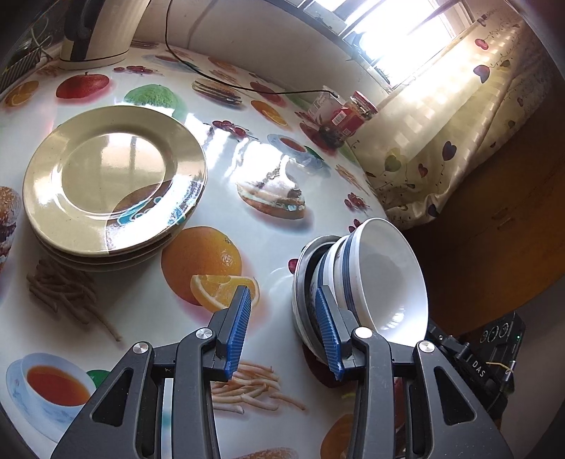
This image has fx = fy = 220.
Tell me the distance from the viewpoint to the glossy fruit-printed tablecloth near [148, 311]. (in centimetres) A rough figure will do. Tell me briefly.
12cm, roughly.
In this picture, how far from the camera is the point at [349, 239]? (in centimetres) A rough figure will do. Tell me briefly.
Approximately 15cm.
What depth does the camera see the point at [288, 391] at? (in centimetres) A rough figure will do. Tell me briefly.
It's 14cm away.
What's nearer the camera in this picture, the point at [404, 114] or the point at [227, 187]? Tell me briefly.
the point at [227, 187]
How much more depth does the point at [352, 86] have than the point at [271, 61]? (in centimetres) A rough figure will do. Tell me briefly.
Depth difference is 9cm.
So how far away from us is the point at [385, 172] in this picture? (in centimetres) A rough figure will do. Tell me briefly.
Looks like 57cm.
